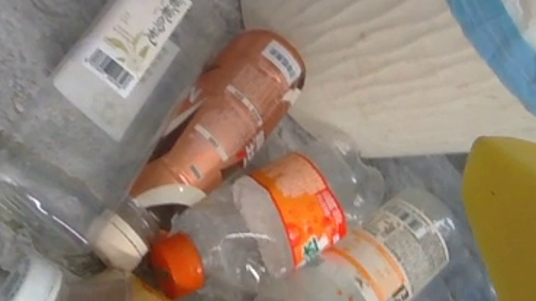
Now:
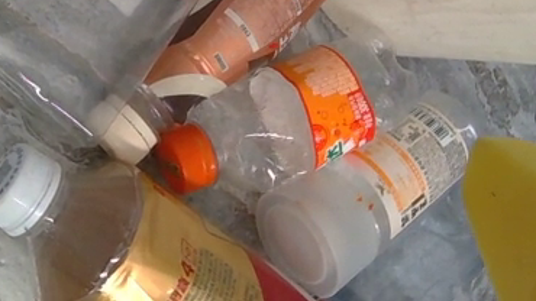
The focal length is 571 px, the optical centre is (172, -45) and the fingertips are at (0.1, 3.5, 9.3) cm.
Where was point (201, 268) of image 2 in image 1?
out of view
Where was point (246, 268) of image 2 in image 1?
out of view
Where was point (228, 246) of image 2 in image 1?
out of view
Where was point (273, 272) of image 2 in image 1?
out of view
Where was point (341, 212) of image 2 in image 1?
out of view
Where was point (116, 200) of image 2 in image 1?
[110, 300]
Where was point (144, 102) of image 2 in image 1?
[135, 215]
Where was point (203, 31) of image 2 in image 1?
[178, 146]
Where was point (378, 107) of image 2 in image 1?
[351, 205]
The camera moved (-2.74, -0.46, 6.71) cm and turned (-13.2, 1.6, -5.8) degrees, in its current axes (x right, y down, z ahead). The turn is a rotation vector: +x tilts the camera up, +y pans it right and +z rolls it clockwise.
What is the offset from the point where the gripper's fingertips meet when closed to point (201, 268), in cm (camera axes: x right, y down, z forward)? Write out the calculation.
Same point in image 1: out of view, so can't triangulate
Depth by eye ≈ 22.4 cm
Right of the camera = (x - centre x) * depth / focal length = (201 - 172) * 22.4 / 571 = 1.1 cm
Down from the camera = (y - centre y) * depth / focal length = (268 - (-45)) * 22.4 / 571 = 12.3 cm
Offset = (right, down, depth) - fingertips = (1.1, 12.3, 22.4) - (0.1, 3.5, 9.3) = (1.0, 8.8, 13.1) cm
Would closing now pinch that exact spot? no
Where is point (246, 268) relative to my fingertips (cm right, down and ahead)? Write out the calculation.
Same point in image 1: out of view, so can't triangulate
Depth by eye ≈ 24.1 cm
Right of the camera ≈ 3.2 cm
Down from the camera ≈ 13.4 cm
Offset = (right, down, depth) - fingertips = (3.2, 13.4, 24.1) - (0.1, 3.5, 9.3) = (3.1, 9.9, 14.8) cm
Would closing now pinch that exact spot? no
